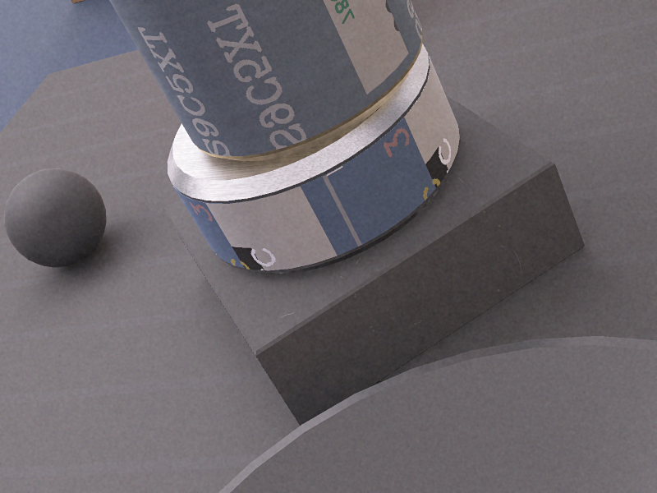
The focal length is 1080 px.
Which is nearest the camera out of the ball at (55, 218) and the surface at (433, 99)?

surface at (433, 99)

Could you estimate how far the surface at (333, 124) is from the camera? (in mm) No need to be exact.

282

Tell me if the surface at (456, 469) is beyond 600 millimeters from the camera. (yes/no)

no

